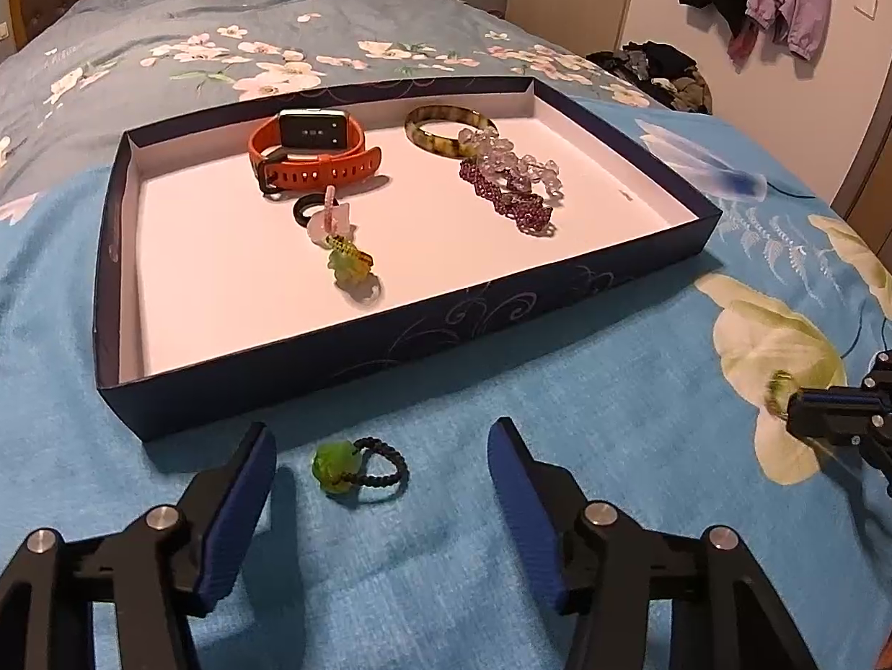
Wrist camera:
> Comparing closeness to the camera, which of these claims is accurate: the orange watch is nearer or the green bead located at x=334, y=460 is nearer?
the green bead is nearer
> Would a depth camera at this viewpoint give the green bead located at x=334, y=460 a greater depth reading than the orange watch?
no
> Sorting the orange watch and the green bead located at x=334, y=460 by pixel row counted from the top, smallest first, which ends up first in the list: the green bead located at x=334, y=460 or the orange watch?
the orange watch
